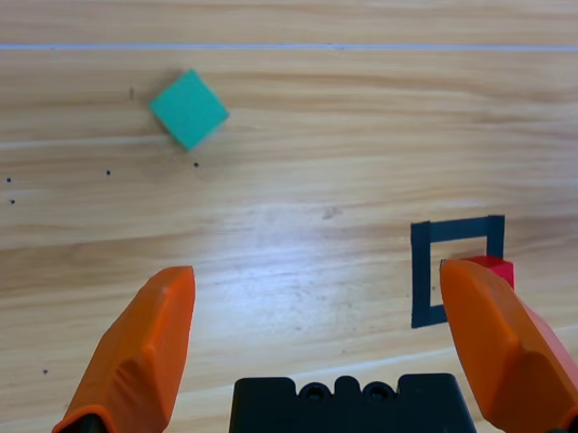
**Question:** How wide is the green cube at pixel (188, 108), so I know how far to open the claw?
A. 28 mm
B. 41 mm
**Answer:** B

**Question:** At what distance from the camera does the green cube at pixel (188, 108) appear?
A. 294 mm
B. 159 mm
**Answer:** A

